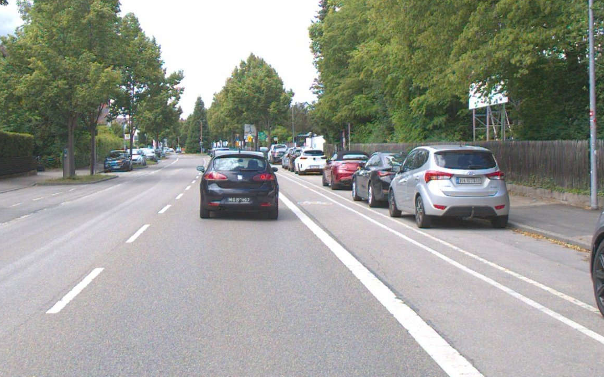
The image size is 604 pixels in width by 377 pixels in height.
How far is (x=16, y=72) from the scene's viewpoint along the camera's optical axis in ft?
131

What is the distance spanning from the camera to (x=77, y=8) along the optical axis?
39.5 metres

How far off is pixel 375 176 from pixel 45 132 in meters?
48.8

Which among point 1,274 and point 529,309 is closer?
point 529,309

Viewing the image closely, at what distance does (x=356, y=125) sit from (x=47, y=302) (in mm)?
53926

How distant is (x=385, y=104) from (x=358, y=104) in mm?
6157

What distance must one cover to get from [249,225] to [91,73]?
24.1 meters

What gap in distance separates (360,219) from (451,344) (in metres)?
11.9

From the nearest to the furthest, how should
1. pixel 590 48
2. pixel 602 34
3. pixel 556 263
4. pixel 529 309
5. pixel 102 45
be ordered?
pixel 529 309 < pixel 556 263 < pixel 602 34 < pixel 590 48 < pixel 102 45

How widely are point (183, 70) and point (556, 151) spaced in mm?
50912

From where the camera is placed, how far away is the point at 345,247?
13322 millimetres

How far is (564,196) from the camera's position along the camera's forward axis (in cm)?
2135

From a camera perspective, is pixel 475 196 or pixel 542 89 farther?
pixel 542 89

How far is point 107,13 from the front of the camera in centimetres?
3799

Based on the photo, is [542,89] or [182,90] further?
[182,90]

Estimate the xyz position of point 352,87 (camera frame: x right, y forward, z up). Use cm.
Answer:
(335, 5673, 643)

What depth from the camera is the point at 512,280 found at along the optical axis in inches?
400

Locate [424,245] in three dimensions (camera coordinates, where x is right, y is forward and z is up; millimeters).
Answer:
(1978, 13839, -865)

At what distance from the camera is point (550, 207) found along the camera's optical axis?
19.6 m

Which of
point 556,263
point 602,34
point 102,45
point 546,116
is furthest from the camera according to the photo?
point 102,45

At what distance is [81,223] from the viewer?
17.5 meters

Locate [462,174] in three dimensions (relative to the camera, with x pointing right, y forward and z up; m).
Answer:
(3.12, 16.69, 0.27)

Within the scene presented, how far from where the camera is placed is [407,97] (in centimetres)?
3878
